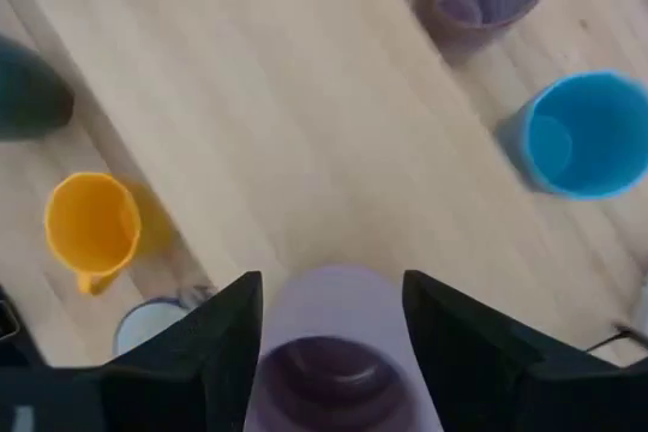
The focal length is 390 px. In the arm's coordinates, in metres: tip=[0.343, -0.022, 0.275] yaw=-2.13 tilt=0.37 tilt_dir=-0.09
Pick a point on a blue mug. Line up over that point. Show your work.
Blue mug: at (587, 132)
Going straight down, the gripper lands at: (356, 240)
Offset right in the image ~ 0.188 m
Offset up in the image ~ 0.084 m
Image right, in the arm's axes = (cos(yaw), sin(yaw)) = (cos(-2.13), sin(-2.13)) = (-0.531, -0.848)
Image up, in the arm's axes = (-sin(yaw), cos(yaw)) = (0.848, -0.531)
Move = offset right * image right + offset up * image up = 0.188 * (-0.531, -0.848) + 0.084 * (0.848, -0.531) = (-0.029, -0.204) m
New position = tip + move = (0.343, -0.022) + (-0.029, -0.204) = (0.314, -0.226) m
Distance to move = sqrt((-0.029)**2 + (-0.204)**2) = 0.206 m
Lined up before the move (within 0.02 m)? 0.206 >= 0.02, so no
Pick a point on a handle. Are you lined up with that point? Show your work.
Handle: at (91, 283)
Going straight down, the gripper lands at: (356, 240)
Offset right in the image ~ -0.237 m
Offset up in the image ~ -0.051 m
Image right, in the arm's axes = (cos(yaw), sin(yaw)) = (cos(-2.13), sin(-2.13)) = (-0.531, -0.848)
Image up, in the arm's axes = (-sin(yaw), cos(yaw)) = (0.848, -0.531)
Move = offset right * image right + offset up * image up = -0.237 * (-0.531, -0.848) + (-0.051) * (0.848, -0.531) = (0.083, 0.228) m
New position = tip + move = (0.343, -0.022) + (0.083, 0.228) = (0.426, 0.206) m
Distance to move = sqrt(0.083**2 + 0.228**2) = 0.243 m
Lined up (within 0.02 m)? 0.243 >= 0.02, so no
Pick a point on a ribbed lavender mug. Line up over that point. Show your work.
Ribbed lavender mug: at (454, 22)
Going straight down, the gripper lands at: (356, 240)
Offset right in the image ~ 0.066 m
Offset up in the image ~ 0.150 m
Image right, in the arm's axes = (cos(yaw), sin(yaw)) = (cos(-2.13), sin(-2.13)) = (-0.531, -0.848)
Image up, in the arm's axes = (-sin(yaw), cos(yaw)) = (0.848, -0.531)
Move = offset right * image right + offset up * image up = 0.066 * (-0.531, -0.848) + 0.150 * (0.848, -0.531) = (0.092, -0.136) m
New position = tip + move = (0.343, -0.022) + (0.092, -0.136) = (0.435, -0.158) m
Distance to move = sqrt(0.092**2 + (-0.136)**2) = 0.164 m
Lined up before the move (within 0.02 m)? 0.164 >= 0.02, so no
